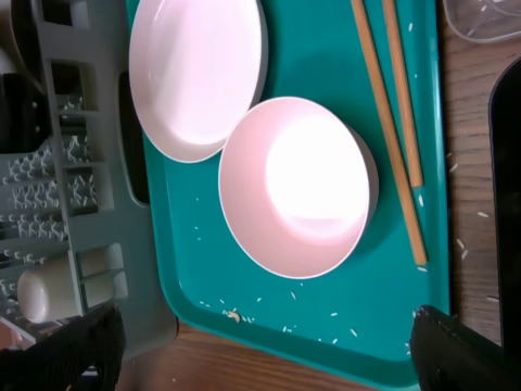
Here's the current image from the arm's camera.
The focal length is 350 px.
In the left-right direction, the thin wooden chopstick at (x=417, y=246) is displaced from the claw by 9.5 centimeters to the right.
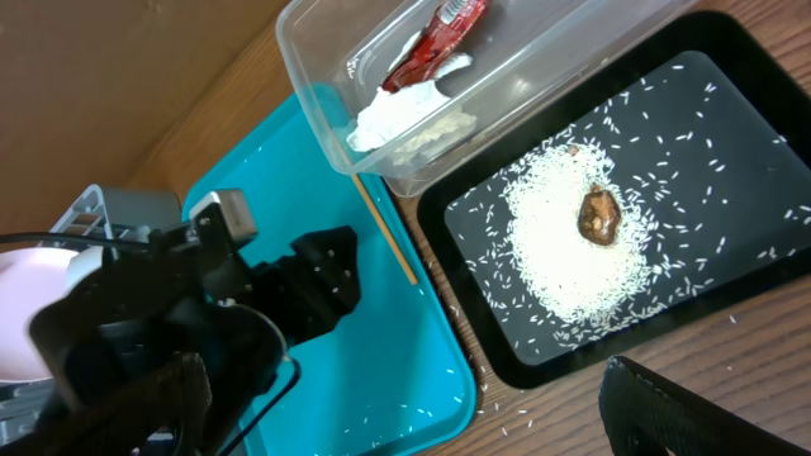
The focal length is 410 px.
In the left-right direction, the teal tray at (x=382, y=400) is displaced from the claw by 2.2 centimeters to the left.
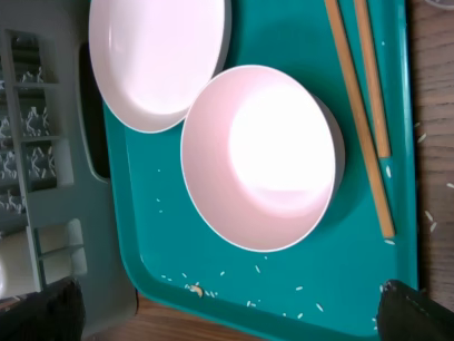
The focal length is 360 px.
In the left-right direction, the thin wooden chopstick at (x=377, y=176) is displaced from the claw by 9.1 centimeters to the right.
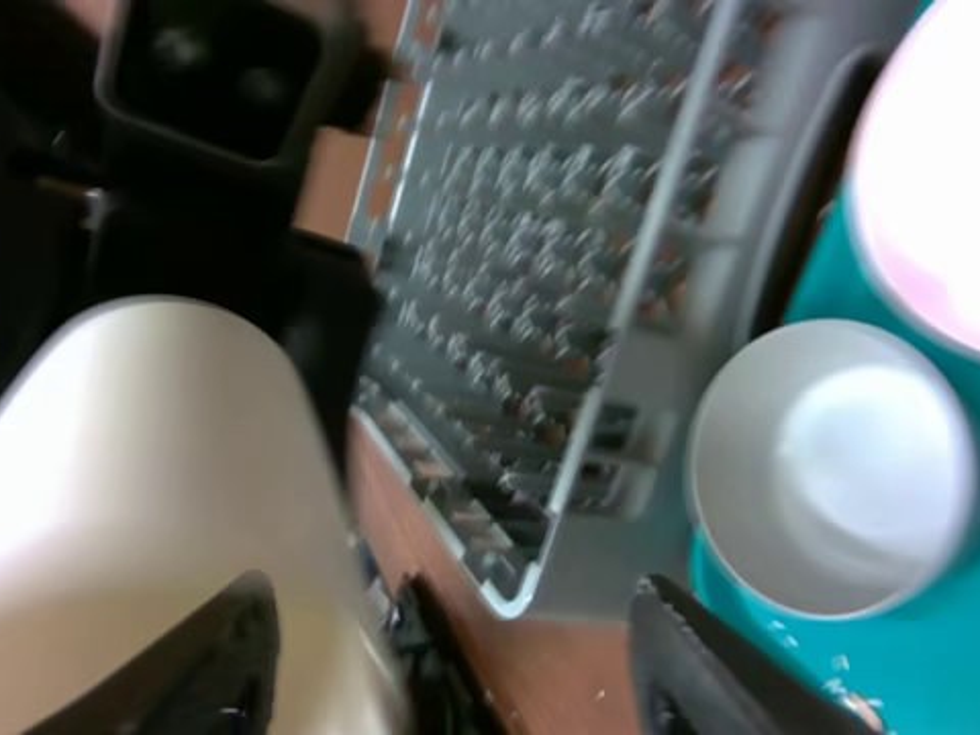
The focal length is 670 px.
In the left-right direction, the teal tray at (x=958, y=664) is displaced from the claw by 19.0 centimeters to the right.
